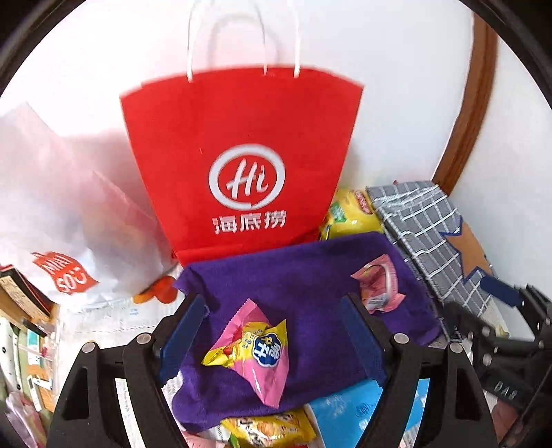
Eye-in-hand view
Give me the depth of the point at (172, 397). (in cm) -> 18.5 cm
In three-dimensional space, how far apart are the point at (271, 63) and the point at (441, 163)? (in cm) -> 54.0 cm
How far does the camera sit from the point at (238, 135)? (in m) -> 0.180 m
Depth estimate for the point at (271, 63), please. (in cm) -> 20.9 cm
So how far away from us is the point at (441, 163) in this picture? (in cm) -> 43.6 cm
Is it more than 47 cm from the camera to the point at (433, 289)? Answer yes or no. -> No
